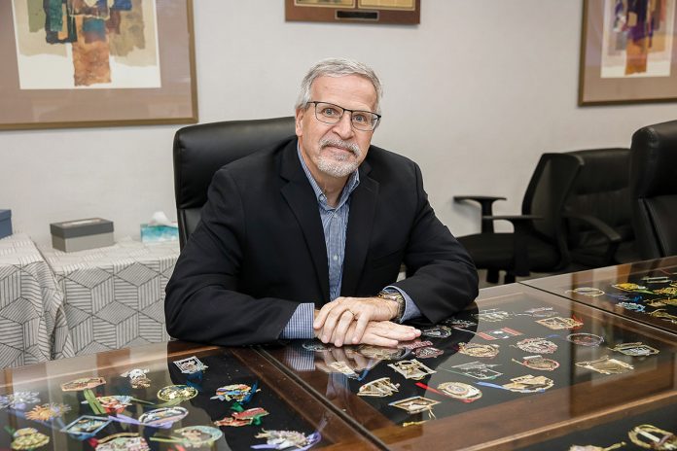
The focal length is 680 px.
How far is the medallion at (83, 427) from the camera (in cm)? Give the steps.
Edge pixels: (61, 430), (111, 420)
Real span ~ 7.9 cm
Span in pixels = sqrt((111 - 61)**2 + (430 - 420)**2) = 51 px
Distance = focal length * real span / span in pixels = 680 * 7.9 / 51 = 105.3 cm
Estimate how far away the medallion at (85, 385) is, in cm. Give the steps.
Edge pixels: (61, 388), (105, 379)
Real span ~ 8.0 cm
Span in pixels = sqrt((105 - 61)**2 + (388 - 379)**2) = 45 px
Distance = focal length * real span / span in pixels = 680 * 8.0 / 45 = 120.9 cm
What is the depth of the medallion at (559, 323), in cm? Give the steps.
Edge pixels: (537, 323), (583, 323)
Real span ~ 10.1 cm
Span in pixels = 583 - 537 = 46 px
Distance = focal length * real span / span in pixels = 680 * 10.1 / 46 = 149.3 cm
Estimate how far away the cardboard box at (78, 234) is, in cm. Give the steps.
Edge pixels: (51, 238), (114, 230)
Real span ~ 27.3 cm
Span in pixels = sqrt((114 - 51)**2 + (238 - 230)**2) = 64 px
Distance = focal length * real span / span in pixels = 680 * 27.3 / 64 = 290.1 cm
